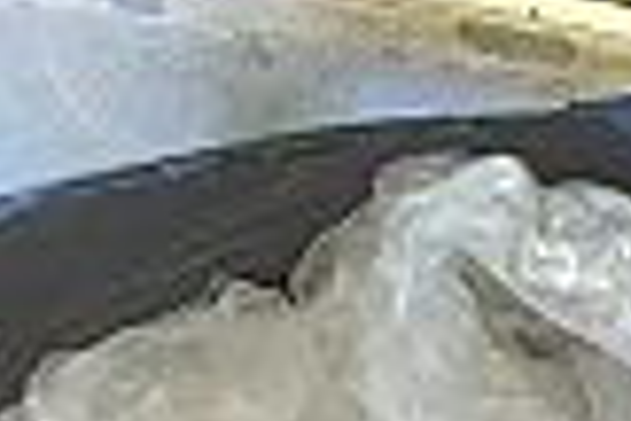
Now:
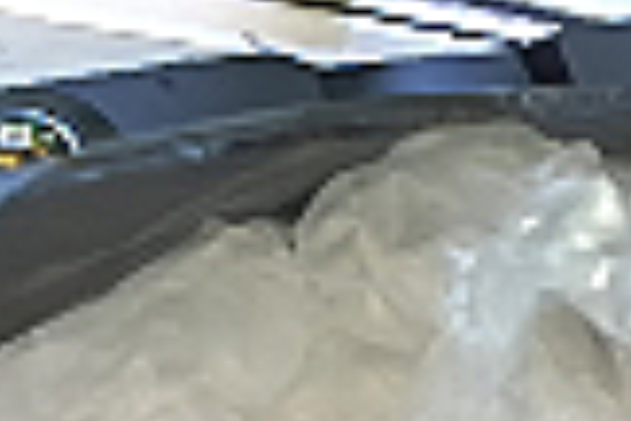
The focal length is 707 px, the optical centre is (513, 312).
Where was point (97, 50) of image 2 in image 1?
[121, 150]
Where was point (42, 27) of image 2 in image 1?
[69, 131]
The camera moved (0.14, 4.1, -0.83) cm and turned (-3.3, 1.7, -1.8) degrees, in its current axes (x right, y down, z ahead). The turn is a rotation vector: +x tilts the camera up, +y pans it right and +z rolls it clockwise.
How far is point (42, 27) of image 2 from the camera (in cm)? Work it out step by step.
Same point in image 1: (69, 131)
Lens distortion: small
Without the rotation = (69, 131) rotated by (3.3, -1.7, 1.8) degrees = (38, 68)
Shift in y = 68 - 27 = 41 px
Pixels from centre = 68 - 312 = -244 px
Depth = (focal length * move down - pixels from centre * move ahead) / shift = (707 * 4.1 - (-244) * (-0.83)) / 41 = (2898.7 - 202.52) / 41 = 2696.18 / 41 = 65.8 cm
